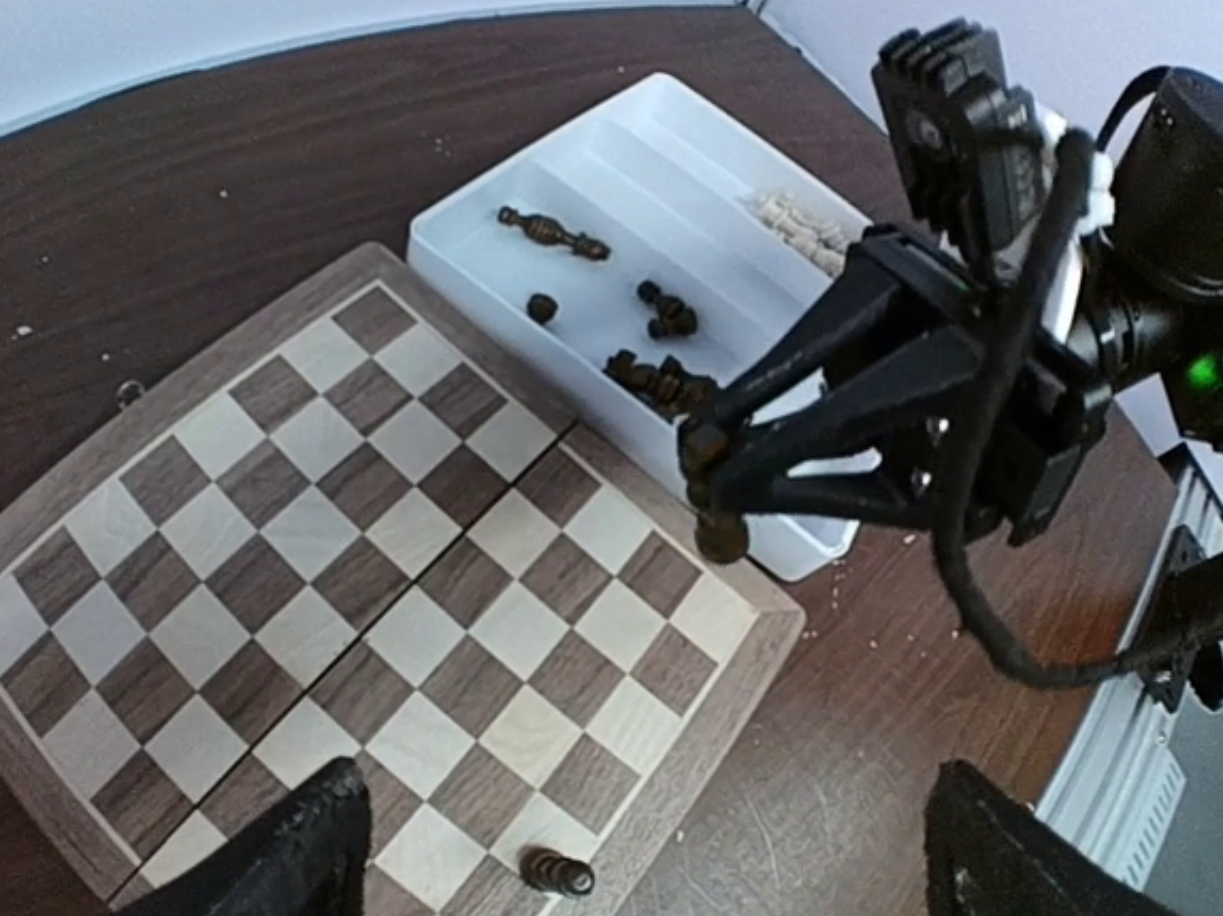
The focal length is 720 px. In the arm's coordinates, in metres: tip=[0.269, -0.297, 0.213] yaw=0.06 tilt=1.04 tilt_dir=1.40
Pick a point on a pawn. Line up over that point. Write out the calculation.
Pawn: pixel (555, 874)
Going straight down, the gripper lands at: (477, 827)
Gap right in the picture ≈ 0.021 m
Gap up in the picture ≈ -0.015 m
Picture right, in the arm's axes = (cos(yaw), sin(yaw)) = (cos(0.06), sin(0.06)) = (0.998, 0.060)
Picture up, in the arm's axes = (-sin(yaw), cos(yaw)) = (-0.060, 0.998)
Move = gap right · picture right + gap up · picture up = 0.021 · (0.998, 0.060) + (-0.015) · (-0.060, 0.998) = (0.022, -0.014) m
Goal = tip + move = (0.269, -0.297) + (0.022, -0.014) = (0.291, -0.311) m
Distance to move = √(0.022² + (-0.014)²) = 0.026 m
Lined up already (within 0.02 m)? 0.026 ≥ 0.02, so no
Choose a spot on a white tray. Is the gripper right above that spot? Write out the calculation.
White tray: pixel (655, 171)
Going straight down, the gripper lands at: (477, 827)
Gap right in the picture ≈ 0.067 m
Gap up in the picture ≈ 0.390 m
Picture right, in the arm's axes = (cos(yaw), sin(yaw)) = (cos(0.06), sin(0.06)) = (0.998, 0.060)
Picture up, in the arm's axes = (-sin(yaw), cos(yaw)) = (-0.060, 0.998)
Move = gap right · picture right + gap up · picture up = 0.067 · (0.998, 0.060) + 0.390 · (-0.060, 0.998) = (0.043, 0.393) m
Goal = tip + move = (0.269, -0.297) + (0.043, 0.393) = (0.312, 0.096) m
Distance to move = √(0.043² + 0.393²) = 0.395 m
Lined up (within 0.02 m)? 0.395 ≥ 0.02, so no
